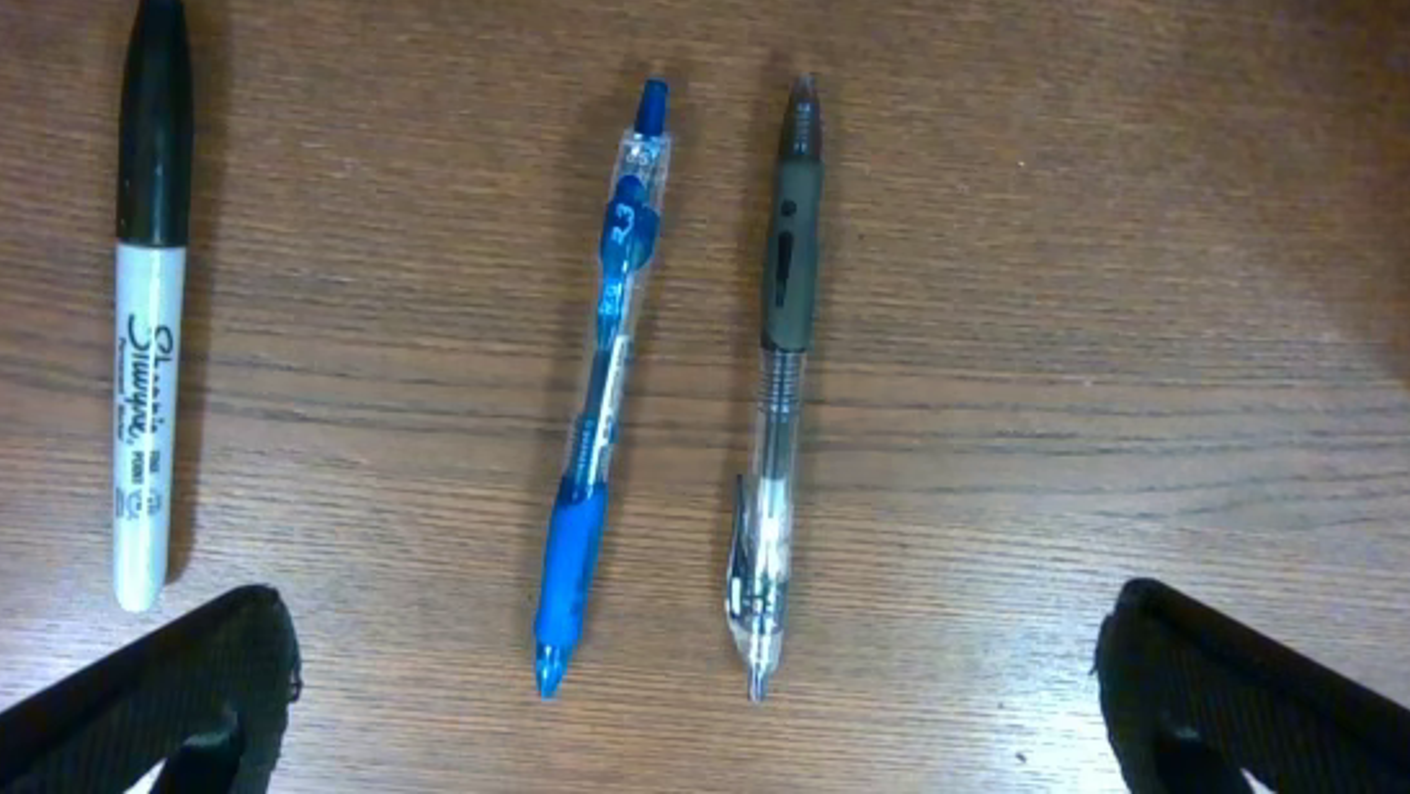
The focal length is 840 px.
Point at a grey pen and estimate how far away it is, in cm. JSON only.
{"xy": [769, 382], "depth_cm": 18.5}
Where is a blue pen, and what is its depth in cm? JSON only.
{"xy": [604, 382], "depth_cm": 18.1}
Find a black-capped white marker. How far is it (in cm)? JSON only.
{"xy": [143, 308], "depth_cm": 17.2}
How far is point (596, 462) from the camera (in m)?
0.185
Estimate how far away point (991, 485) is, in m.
0.200
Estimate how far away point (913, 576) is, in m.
0.204
